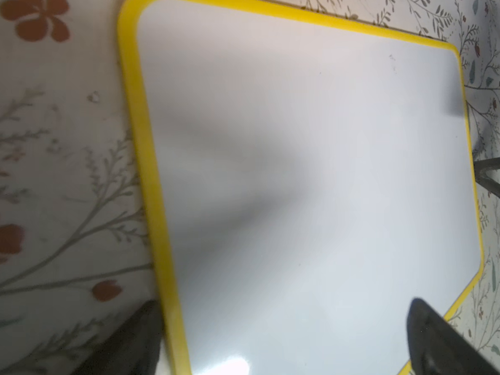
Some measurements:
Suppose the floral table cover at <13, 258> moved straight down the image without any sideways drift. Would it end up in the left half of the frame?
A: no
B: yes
B: yes
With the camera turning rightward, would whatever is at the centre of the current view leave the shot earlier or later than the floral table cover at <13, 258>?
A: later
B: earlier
A: later
